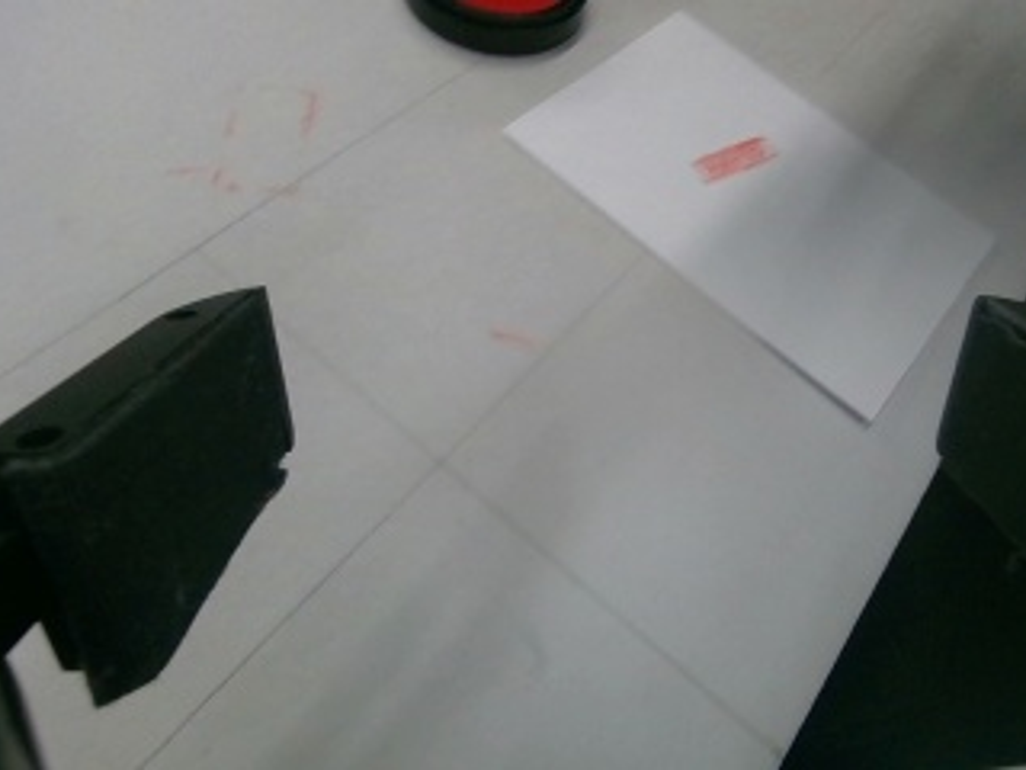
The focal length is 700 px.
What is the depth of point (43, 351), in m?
0.172
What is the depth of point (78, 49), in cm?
21.5
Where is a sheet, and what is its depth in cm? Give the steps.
Location: (783, 242)
Opposite edges: (583, 77), (931, 329)
Apparent size = sqrt((931 - 583)^2 + (329 - 77)^2) = 430 px
Real size: about 14.8 cm
Depth = focal length * real size / apparent size = 700 * 14.8 / 430 = 24.1 cm
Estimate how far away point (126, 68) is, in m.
0.215
